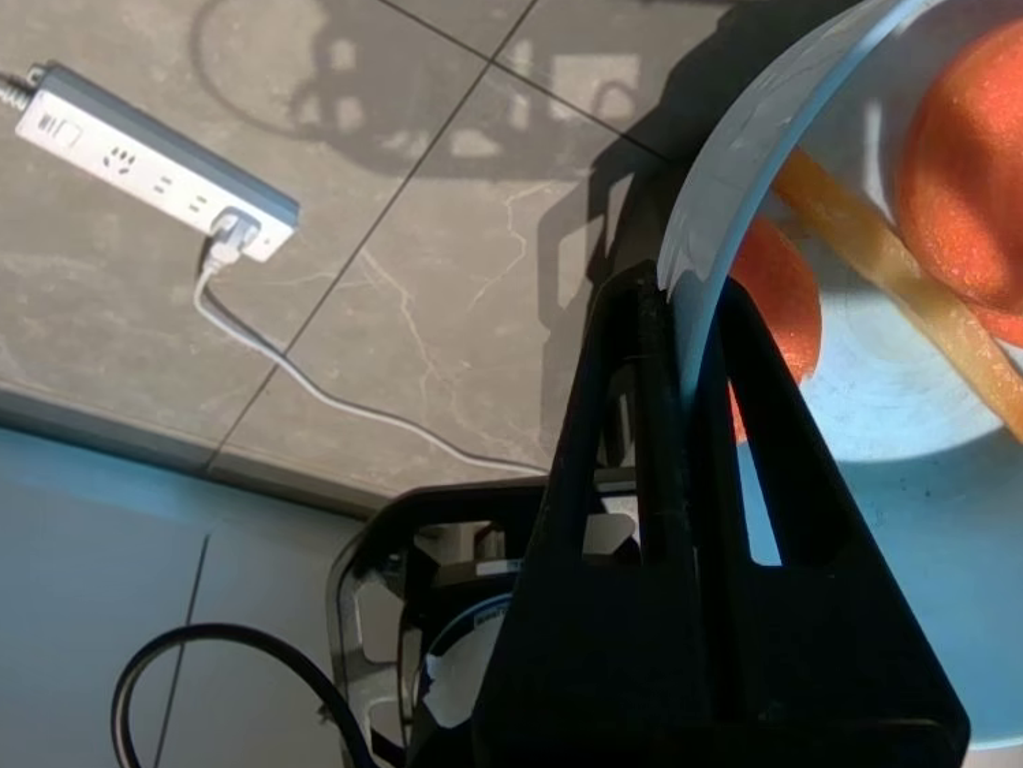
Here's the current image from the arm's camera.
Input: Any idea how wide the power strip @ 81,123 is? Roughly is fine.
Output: 6 cm
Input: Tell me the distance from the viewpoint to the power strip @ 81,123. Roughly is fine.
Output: 67 cm
